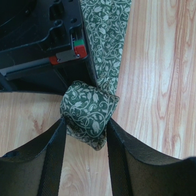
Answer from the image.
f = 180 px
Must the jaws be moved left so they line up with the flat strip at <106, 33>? No.
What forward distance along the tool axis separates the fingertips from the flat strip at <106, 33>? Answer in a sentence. Projected onto the approach axis, the distance from the fingertips to the flat strip at <106, 33> comes to 9.2 centimetres.
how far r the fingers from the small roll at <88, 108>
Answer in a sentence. The Euclidean distance from the gripper fingertips to the small roll at <88, 108> is 2.0 centimetres.
